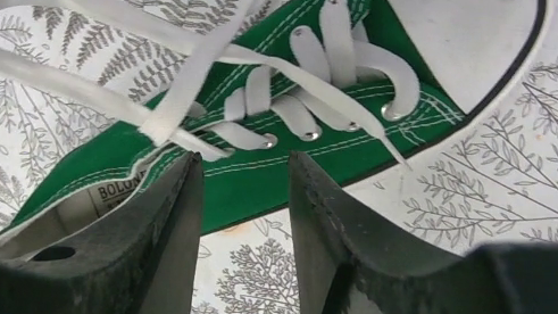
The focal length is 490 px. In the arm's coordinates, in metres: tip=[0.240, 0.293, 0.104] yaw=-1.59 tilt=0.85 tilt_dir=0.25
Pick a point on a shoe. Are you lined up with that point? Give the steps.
Shoe: pixel (414, 29)
Where the gripper would land, going straight down: (279, 142)
Gap right in the picture: about 0.049 m
Gap up in the picture: about 0.043 m
Picture right, in the arm's axes = (cos(yaw), sin(yaw)) = (cos(-1.59), sin(-1.59)) = (-0.019, -1.000)
Picture up, in the arm's axes = (-sin(yaw), cos(yaw)) = (1.000, -0.019)
Move = gap right * picture right + gap up * picture up = 0.049 * (-0.019, -1.000) + 0.043 * (1.000, -0.019) = (0.042, -0.050) m
Target = tip + move = (0.240, 0.293) + (0.042, -0.050) = (0.282, 0.243) m
Length of the move = sqrt(0.042^2 + (-0.050)^2) = 0.065 m
Lined up (within 0.02 m)? 0.065 >= 0.02, so no
